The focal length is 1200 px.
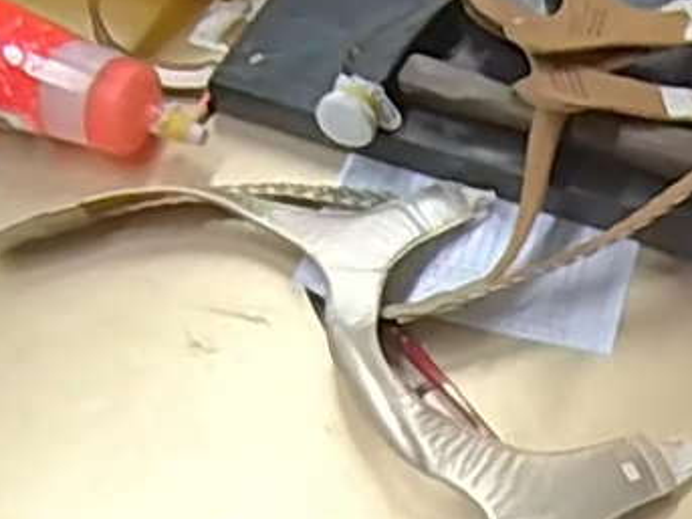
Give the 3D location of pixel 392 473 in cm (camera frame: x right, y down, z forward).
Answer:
(1.9, 8.5, 47.3)

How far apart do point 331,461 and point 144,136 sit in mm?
190

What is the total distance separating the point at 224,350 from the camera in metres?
0.518

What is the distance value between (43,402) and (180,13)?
0.236 m

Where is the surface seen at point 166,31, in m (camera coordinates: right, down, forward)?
(-0.092, -0.118, 0.640)

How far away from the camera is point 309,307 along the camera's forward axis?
1.715 feet

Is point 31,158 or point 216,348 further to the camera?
point 31,158

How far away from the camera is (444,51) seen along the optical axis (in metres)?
0.572

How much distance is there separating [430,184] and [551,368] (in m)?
0.111

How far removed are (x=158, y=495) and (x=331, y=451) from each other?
7.1 cm

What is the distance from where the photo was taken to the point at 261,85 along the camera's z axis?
57.7 cm

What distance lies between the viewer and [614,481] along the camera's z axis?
444mm

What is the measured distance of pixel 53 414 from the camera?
0.507m

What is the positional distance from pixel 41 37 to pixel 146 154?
0.231 feet

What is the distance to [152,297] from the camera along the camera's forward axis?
0.538 m

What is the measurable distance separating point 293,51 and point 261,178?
0.066 m

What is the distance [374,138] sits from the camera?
0.557m

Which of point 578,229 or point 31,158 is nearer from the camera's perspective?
point 578,229

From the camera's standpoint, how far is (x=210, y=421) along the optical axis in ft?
1.637

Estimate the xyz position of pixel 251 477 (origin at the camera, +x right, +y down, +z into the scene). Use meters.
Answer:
(-0.038, 0.088, 0.481)
